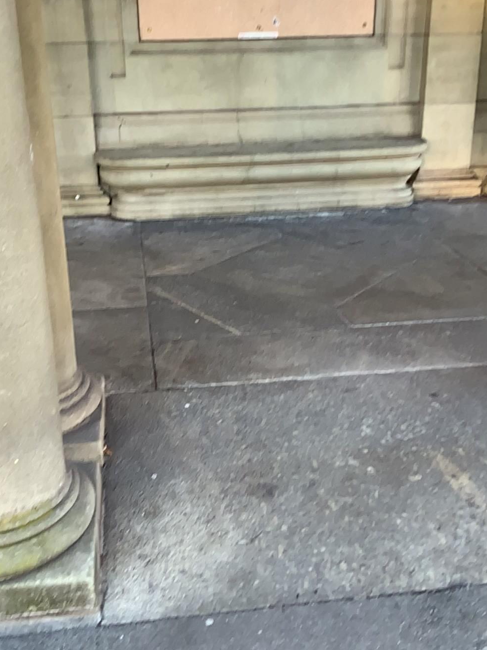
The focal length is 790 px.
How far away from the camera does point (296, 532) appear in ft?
7.87

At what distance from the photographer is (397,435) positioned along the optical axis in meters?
2.90

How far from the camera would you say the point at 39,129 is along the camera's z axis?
187cm

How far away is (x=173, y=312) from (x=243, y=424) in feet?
3.87

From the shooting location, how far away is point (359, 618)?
2.08 m

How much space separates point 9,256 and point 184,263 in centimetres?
288

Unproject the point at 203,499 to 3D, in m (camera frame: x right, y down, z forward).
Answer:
(-0.13, 0.56, 2.55)

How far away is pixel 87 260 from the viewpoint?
4801 millimetres

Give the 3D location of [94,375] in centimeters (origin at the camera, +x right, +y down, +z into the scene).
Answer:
(-63, 21, 331)

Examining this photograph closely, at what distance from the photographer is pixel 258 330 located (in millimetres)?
3787

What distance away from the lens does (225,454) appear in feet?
9.14

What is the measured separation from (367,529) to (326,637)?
456 millimetres

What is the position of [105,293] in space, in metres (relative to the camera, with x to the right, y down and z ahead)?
(-0.75, -0.17, 4.26)

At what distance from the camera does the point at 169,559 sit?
7.53ft

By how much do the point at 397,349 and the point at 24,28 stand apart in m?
2.30

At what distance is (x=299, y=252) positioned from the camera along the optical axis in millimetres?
4917

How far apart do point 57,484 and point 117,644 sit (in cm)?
45
